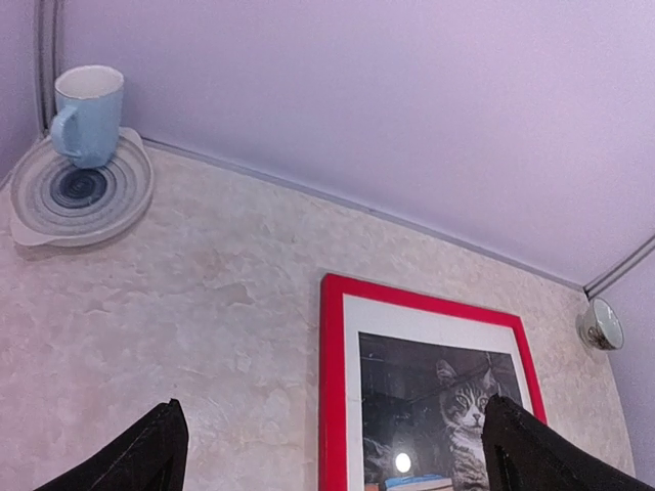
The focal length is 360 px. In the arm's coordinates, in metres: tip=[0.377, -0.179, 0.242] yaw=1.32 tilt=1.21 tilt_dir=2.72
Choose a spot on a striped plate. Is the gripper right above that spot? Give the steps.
Striped plate: at (72, 194)
Going straight down, the gripper lands at: (220, 473)
Error right in the picture ≈ -0.228 m
Error up in the picture ≈ 0.252 m
Picture right, in the arm's axes = (cos(yaw), sin(yaw)) = (cos(1.32), sin(1.32)) = (0.248, 0.969)
Picture up, in the arm's axes = (-sin(yaw), cos(yaw)) = (-0.969, 0.248)
Move = error right × picture right + error up × picture up = -0.228 × (0.248, 0.969) + 0.252 × (-0.969, 0.248) = (-0.301, -0.158) m
Target = tip + move = (0.377, -0.179) + (-0.301, -0.158) = (0.076, -0.337) m
Distance to move = √((-0.301)² + (-0.158)²) = 0.340 m
Lined up (within 0.02 m)? 0.340 ≥ 0.02, so no
